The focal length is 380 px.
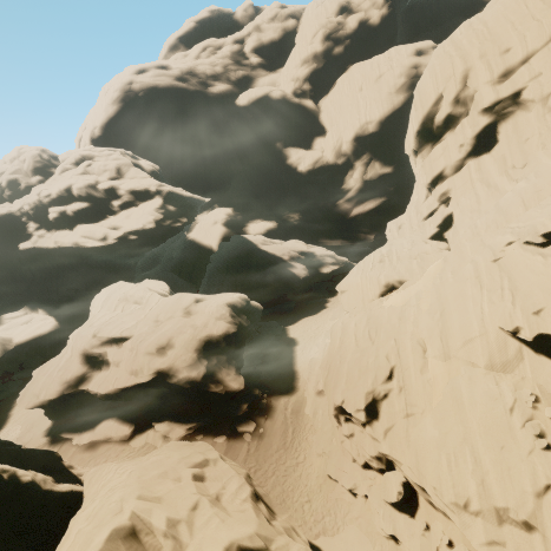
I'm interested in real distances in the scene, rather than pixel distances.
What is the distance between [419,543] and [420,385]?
658cm

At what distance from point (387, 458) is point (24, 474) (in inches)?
589

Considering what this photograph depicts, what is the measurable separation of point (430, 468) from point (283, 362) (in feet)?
58.8

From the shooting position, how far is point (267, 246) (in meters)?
54.1

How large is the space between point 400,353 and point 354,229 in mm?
59400

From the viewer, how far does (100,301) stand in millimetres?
34937

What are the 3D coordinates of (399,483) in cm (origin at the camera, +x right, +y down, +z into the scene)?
(556, 925, 1624)

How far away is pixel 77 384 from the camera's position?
2764cm

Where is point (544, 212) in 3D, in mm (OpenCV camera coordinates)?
(12990, -3012, 17032)

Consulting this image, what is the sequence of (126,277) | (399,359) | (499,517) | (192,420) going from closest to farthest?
(499,517), (399,359), (192,420), (126,277)

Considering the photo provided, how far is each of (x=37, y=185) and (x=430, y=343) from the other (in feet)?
189

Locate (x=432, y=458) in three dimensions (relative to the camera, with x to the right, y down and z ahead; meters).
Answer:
(6.44, 7.47, 14.76)

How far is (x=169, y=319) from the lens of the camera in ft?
101

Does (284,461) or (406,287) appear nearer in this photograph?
(284,461)

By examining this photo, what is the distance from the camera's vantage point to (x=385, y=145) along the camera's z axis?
7402cm

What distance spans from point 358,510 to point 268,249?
1526 inches

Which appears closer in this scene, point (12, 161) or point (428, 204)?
point (428, 204)

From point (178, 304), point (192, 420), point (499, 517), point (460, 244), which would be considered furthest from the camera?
point (178, 304)

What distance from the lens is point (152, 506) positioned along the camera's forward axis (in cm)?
1266

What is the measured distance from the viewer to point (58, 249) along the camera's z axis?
49008 mm

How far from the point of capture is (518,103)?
2617 centimetres

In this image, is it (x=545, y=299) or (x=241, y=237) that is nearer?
(x=545, y=299)

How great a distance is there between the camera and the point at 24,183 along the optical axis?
5720 cm
